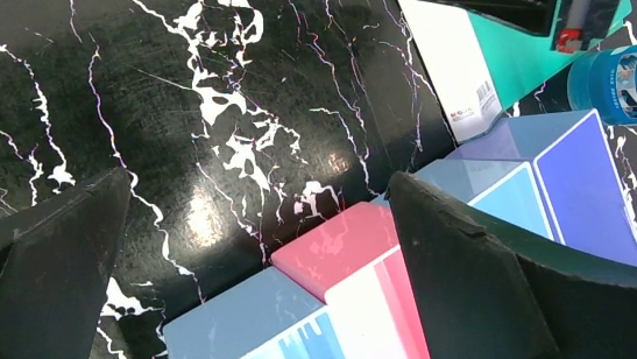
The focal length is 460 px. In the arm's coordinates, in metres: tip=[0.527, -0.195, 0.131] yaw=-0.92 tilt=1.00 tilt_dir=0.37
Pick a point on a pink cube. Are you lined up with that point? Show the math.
Pink cube: pixel (348, 262)
Where the gripper would land if lowered vertically: (181, 170)
Error right in the picture ≈ 0.069 m
Error up in the picture ≈ -0.043 m
Picture right, in the arm's axes = (cos(yaw), sin(yaw)) = (cos(-0.92), sin(-0.92)) = (0.606, -0.796)
Picture up, in the arm's axes = (-sin(yaw), cos(yaw)) = (0.796, 0.606)
Move = error right × picture right + error up × picture up = 0.069 × (0.606, -0.796) + (-0.043) × (0.796, 0.606) = (0.008, -0.081) m
New position = tip + move = (0.527, -0.195) + (0.008, -0.081) = (0.535, -0.276) m
Distance to move = √(0.008² + (-0.081)²) = 0.081 m
Lined up (within 0.02 m)? 0.081 ≥ 0.02, so no
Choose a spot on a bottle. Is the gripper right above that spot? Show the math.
Bottle: pixel (602, 77)
Where the gripper would land if lowered vertically: (181, 170)
Error right in the picture ≈ 0.330 m
Error up in the picture ≈ 0.073 m
Picture right, in the arm's axes = (cos(yaw), sin(yaw)) = (cos(-0.92), sin(-0.92)) = (0.606, -0.796)
Picture up, in the arm's axes = (-sin(yaw), cos(yaw)) = (0.796, 0.606)
Move = error right × picture right + error up × picture up = 0.330 × (0.606, -0.796) + 0.073 × (0.796, 0.606) = (0.258, -0.218) m
New position = tip + move = (0.527, -0.195) + (0.258, -0.218) = (0.785, -0.413) m
Distance to move = √(0.258² + (-0.218)²) = 0.338 m
Lined up (within 0.02 m)? 0.338 ≥ 0.02, so no
